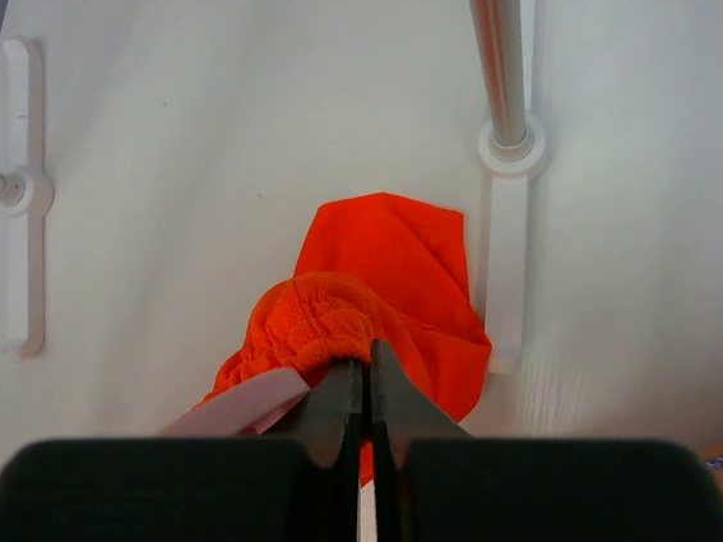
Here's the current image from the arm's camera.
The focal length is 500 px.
**What's the camera depth reading for the point at (x=633, y=29)?**
About 41.6 cm from the camera.

**How far does the camera sit from the point at (x=78, y=253)?**
Close to 55.0 cm.

**Of the two, the point at (x=75, y=106) and the point at (x=226, y=320), which one is farther back?**
The point at (x=75, y=106) is the more distant one.

**How far is the point at (x=388, y=157) from me, looking through this camera?**
46.1 cm from the camera.

**From the camera, how far is the point at (x=578, y=12)?**
43.1 cm.

**Would you say the point at (x=357, y=26) sits under 80 cm away from the camera?**
yes

